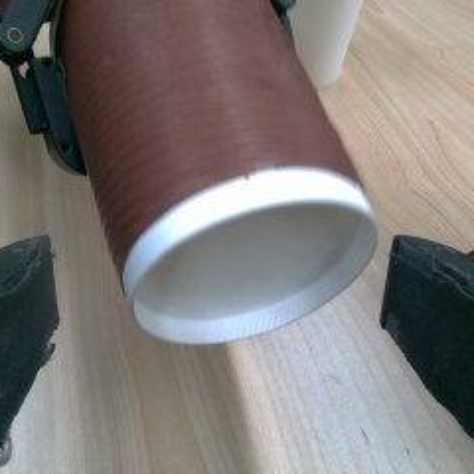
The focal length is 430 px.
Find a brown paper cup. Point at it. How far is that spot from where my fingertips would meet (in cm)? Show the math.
Where the fingertips would meet: pixel (218, 261), depth ≈ 11.2 cm
Brown paper cup: pixel (236, 210), depth ≈ 8.8 cm
Forward = object depth - fingertip depth = 8.8 - 11.2 = -2.4 cm
Right of the fingertips ≈ 0.2 cm
Down from the fingertips ≈ -1.2 cm
Distance = sqrt(forward^2 + right^2 + down^2) = sqrt((-2.4)^2 + 0.2^2 + (-1.2)^2) = 2.7 cm
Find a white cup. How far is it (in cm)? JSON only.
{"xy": [322, 48], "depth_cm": 30.3}
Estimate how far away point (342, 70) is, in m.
0.344
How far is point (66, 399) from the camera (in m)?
0.203
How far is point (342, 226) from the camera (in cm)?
10.2
